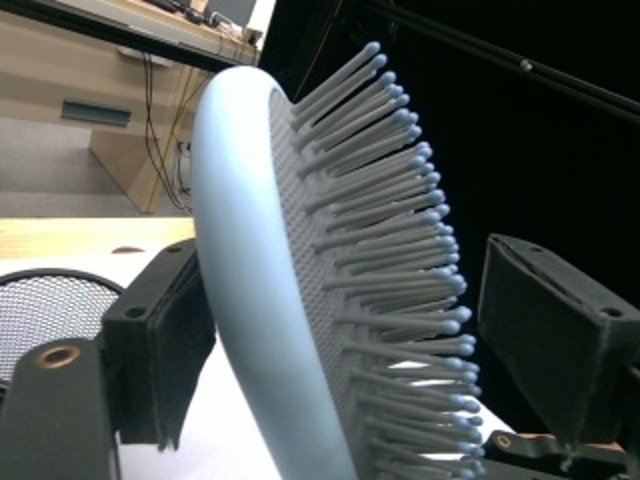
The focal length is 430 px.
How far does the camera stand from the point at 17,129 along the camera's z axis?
5.903 feet

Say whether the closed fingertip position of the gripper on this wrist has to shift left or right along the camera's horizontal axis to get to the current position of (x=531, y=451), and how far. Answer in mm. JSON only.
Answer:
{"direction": "right", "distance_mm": 73}

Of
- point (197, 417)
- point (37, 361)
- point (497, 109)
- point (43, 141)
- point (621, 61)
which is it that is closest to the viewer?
point (37, 361)

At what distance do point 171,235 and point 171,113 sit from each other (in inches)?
44.36

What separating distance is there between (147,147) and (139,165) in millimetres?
125

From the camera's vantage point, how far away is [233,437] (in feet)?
1.024

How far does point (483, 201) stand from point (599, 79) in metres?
0.374

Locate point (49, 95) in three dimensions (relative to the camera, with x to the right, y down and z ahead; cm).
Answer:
(-80.0, -42.8, 123.2)

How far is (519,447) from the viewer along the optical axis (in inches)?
6.48

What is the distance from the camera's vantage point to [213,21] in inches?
61.98

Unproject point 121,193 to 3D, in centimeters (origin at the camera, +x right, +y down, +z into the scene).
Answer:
(-82.3, -19.4, 174.5)

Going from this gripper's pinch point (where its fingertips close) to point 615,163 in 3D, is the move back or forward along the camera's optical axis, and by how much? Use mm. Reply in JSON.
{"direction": "forward", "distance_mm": 868}

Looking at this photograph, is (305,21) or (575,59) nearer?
(575,59)

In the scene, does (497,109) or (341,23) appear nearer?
(497,109)

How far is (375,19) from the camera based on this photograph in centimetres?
136.8

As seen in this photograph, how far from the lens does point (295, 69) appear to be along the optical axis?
137.0cm

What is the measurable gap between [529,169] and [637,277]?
0.337m

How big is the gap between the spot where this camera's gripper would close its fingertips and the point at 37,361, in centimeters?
7.0

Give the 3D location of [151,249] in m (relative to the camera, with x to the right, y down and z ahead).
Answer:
(-0.192, 0.010, 0.482)

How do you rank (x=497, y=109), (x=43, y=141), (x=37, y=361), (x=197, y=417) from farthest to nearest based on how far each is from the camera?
(x=43, y=141) > (x=497, y=109) > (x=197, y=417) > (x=37, y=361)

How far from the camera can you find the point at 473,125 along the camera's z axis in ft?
3.927

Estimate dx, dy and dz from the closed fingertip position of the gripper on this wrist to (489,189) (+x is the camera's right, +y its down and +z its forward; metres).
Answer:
(0.446, -0.144, 1.067)

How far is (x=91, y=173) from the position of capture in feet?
5.797

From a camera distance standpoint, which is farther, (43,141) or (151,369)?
(43,141)

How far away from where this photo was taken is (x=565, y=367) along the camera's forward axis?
83 millimetres

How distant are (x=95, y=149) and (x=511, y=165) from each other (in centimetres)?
172.2

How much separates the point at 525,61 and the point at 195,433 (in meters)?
1.114
